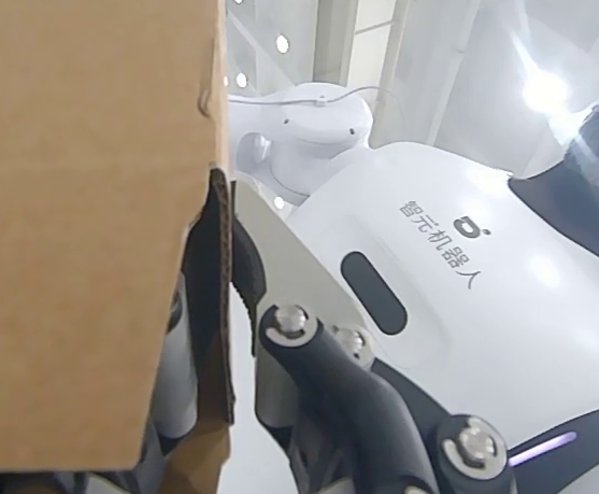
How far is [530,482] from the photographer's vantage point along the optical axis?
0.369 m

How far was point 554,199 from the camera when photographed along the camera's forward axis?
43.5 centimetres

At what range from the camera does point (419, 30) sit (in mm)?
5242

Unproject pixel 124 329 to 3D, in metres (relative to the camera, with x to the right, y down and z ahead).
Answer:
(-0.023, 0.011, 0.066)

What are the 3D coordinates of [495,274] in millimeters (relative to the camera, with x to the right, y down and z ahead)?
(127, 17, 363)

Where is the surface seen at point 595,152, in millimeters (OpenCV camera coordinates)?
(245, -80, 454)

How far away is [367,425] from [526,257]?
1.092ft

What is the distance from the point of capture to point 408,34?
5.408 meters

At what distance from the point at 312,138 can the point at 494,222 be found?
0.721 ft

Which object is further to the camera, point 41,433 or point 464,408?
point 464,408

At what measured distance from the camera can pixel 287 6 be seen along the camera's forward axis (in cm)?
575.7

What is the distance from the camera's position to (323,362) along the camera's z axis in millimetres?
87

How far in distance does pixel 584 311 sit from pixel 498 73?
16.287ft

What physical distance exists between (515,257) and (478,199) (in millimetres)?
55

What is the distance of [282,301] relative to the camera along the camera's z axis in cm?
9.6

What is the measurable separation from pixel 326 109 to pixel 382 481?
0.509 metres

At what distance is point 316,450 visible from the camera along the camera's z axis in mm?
86

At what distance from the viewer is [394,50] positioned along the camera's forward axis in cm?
558.4

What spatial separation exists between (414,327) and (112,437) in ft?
1.047
